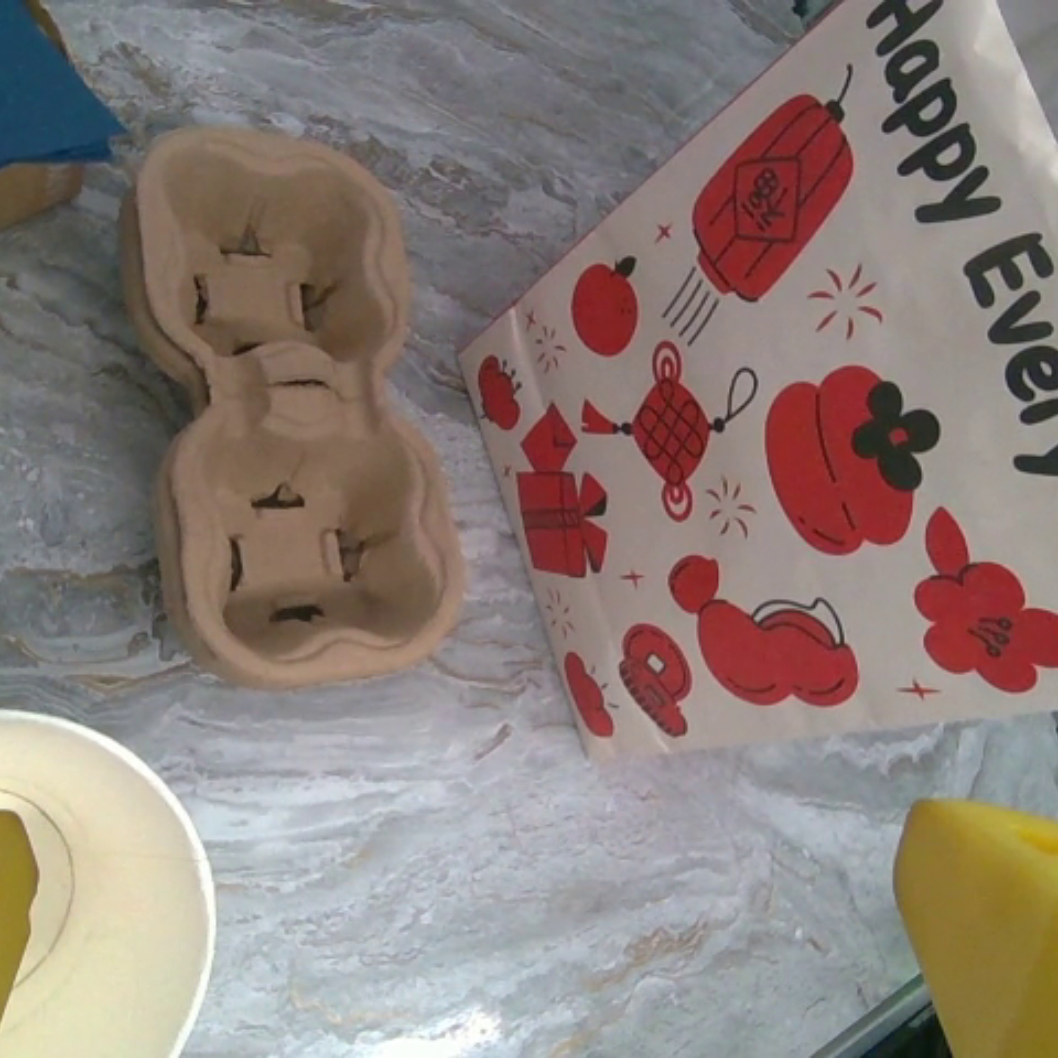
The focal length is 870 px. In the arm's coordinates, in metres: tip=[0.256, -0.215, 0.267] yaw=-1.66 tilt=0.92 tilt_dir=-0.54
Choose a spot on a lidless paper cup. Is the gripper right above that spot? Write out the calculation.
Lidless paper cup: pixel (65, 862)
Spot straight below the gripper: (204, 850)
Gap right in the picture: about -0.015 m
Gap up in the picture: about -0.004 m
Picture right, in the arm's axes = (cos(yaw), sin(yaw)) = (cos(-1.66), sin(-1.66)) = (-0.089, -0.996)
Picture up, in the arm's axes = (-sin(yaw), cos(yaw)) = (0.996, -0.089)
Move = gap right * picture right + gap up * picture up = -0.015 * (-0.089, -0.996) + (-0.004) * (0.996, -0.089) = (-0.003, 0.015) m
Goal = tip + move = (0.256, -0.215) + (-0.003, 0.015) = (0.253, -0.200) m
Length of the move = sqrt((-0.003)^2 + 0.015^2) = 0.015 m
Lined up (within 0.02 m)? 0.015 < 0.02, so yes
